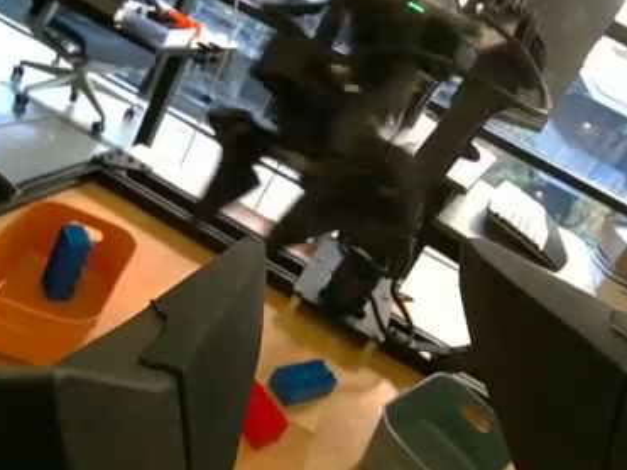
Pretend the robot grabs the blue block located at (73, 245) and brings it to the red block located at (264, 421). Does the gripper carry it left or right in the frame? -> right
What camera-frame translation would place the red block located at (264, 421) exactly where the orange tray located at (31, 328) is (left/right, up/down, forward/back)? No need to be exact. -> left: 7 inches, up: 4 inches, back: 2 inches
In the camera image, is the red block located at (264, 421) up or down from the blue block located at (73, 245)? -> down
